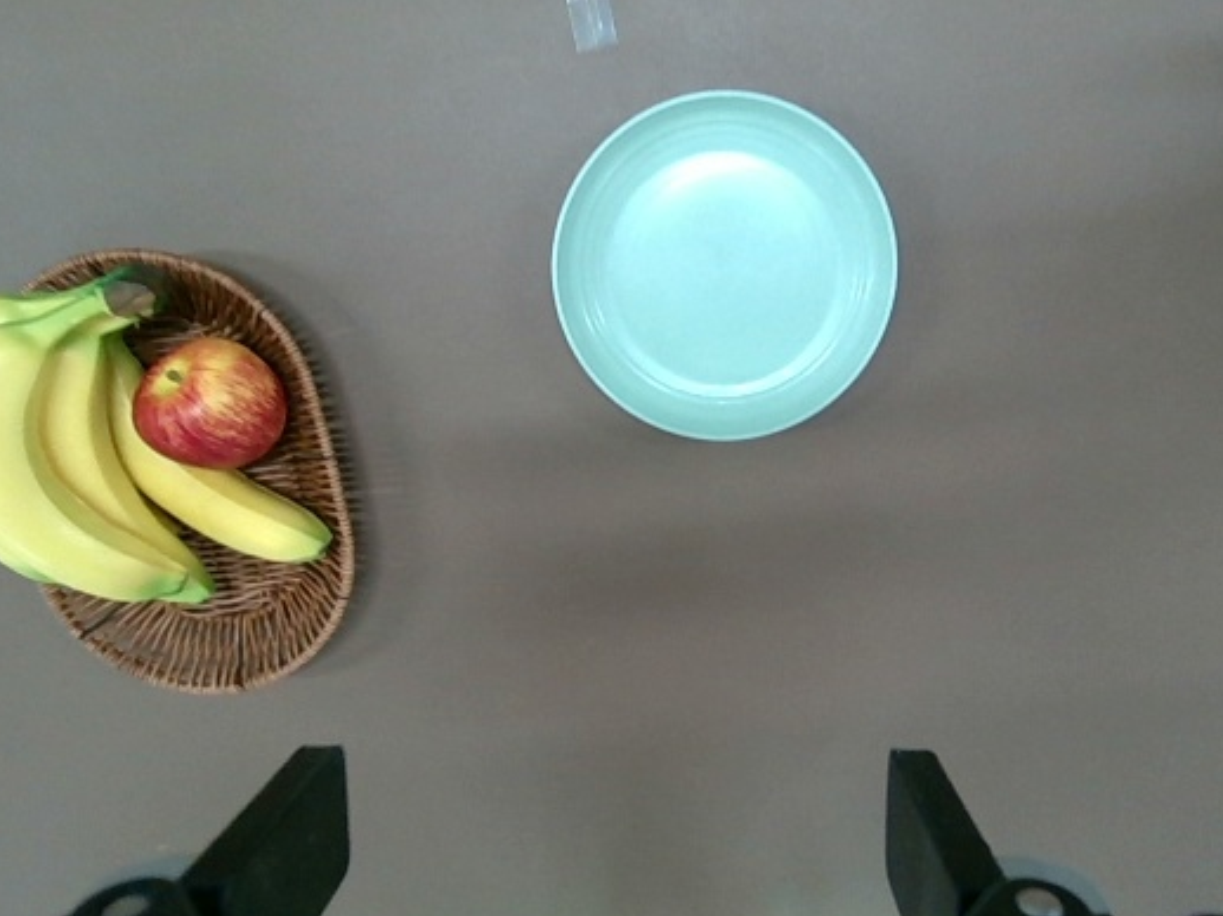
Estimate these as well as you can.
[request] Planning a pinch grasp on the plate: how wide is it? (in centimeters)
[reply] 19.9cm
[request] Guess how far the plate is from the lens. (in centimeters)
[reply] 54.0cm
